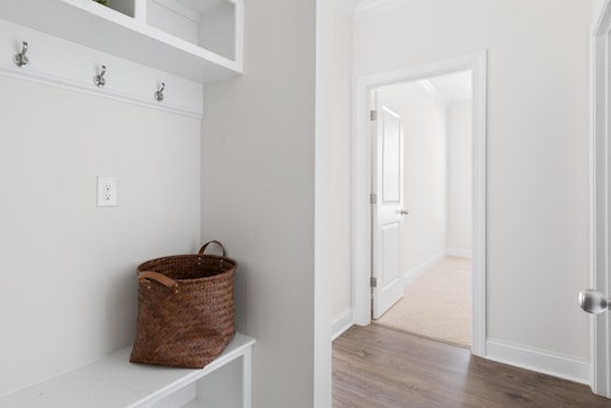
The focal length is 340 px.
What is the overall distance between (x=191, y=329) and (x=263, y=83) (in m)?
1.00

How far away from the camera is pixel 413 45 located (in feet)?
8.16

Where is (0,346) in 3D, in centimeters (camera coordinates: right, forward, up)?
(-95, 106, -44)

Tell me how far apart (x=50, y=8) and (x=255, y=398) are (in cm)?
156

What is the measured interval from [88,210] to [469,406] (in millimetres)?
1996

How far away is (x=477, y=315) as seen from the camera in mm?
2267

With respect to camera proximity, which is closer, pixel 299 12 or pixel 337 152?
pixel 299 12

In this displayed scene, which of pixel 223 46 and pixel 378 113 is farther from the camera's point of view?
pixel 378 113

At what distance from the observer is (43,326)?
3.78 feet

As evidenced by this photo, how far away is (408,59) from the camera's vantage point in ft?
8.22

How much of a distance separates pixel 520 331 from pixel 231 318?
185 centimetres

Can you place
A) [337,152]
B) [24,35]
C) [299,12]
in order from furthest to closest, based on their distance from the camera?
[337,152], [299,12], [24,35]

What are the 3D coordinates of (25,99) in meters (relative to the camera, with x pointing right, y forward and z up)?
(-0.91, 1.09, 0.34)

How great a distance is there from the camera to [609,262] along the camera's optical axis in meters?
1.76

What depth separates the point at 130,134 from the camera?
1.37 meters

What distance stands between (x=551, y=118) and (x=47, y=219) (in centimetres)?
257

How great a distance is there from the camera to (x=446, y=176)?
584 cm

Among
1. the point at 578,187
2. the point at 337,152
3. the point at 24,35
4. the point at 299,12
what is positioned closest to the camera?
the point at 24,35

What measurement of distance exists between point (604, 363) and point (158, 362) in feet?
7.30

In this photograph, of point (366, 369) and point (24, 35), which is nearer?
point (24, 35)

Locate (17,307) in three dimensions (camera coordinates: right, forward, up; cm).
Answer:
(-93, 109, -33)

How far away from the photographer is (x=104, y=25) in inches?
41.3

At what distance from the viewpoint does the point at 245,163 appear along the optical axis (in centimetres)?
147
